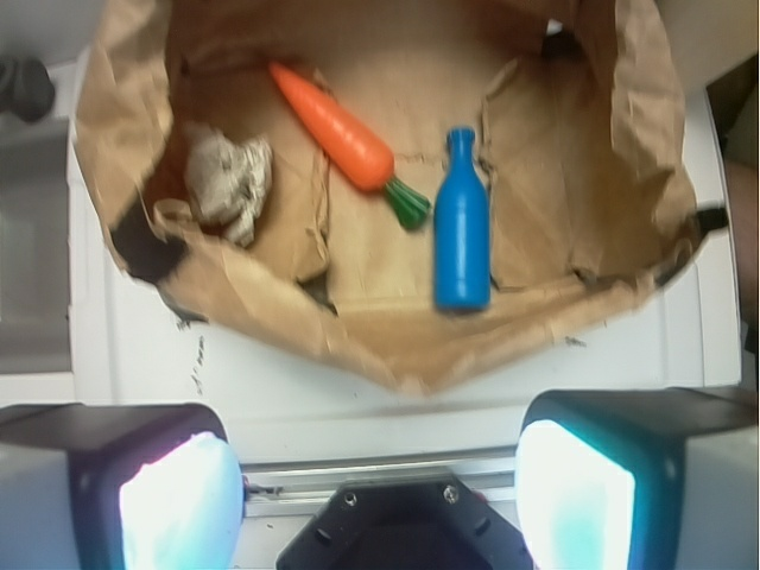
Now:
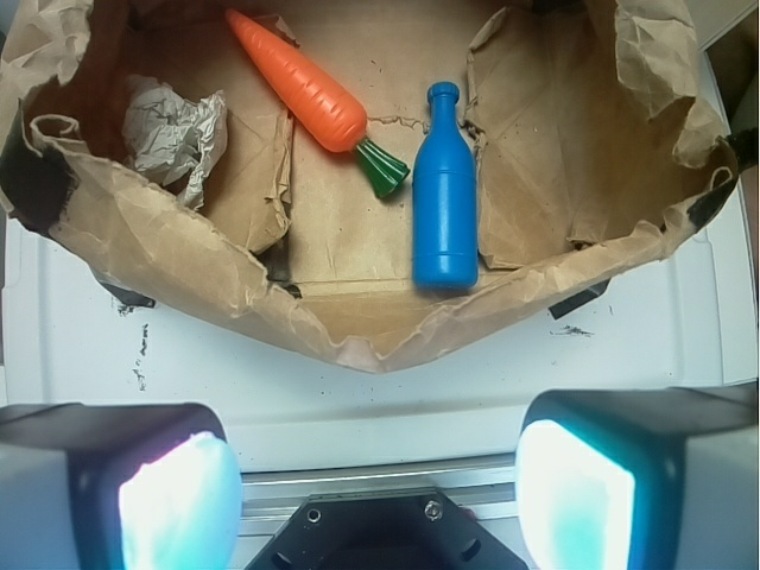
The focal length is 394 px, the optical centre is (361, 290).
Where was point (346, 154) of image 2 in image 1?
[375, 191]
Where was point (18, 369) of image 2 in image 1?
[87, 377]
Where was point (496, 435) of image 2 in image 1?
[505, 430]
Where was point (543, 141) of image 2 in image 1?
[548, 175]
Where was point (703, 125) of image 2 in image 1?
[679, 196]
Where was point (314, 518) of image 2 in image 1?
[350, 500]
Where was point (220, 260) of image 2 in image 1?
[307, 317]
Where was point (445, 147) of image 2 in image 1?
[463, 188]
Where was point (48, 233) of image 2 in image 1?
[155, 282]
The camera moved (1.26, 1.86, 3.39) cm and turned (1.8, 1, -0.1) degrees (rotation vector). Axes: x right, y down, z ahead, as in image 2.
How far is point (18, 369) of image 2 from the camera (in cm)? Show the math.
Same point in image 1: (87, 377)
Lens distortion: too large to triangulate
Estimated depth ≈ 20.6 cm
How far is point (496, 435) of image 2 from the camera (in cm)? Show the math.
Same point in image 1: (505, 430)
Lens distortion: small
Corrected for the turn = (505, 430) rotated by (-1.8, -1, 0.1) degrees = (499, 443)
Shift in y = 443 - 435 = 8 px, too small to triangulate
Estimated depth ≈ 20.6 cm
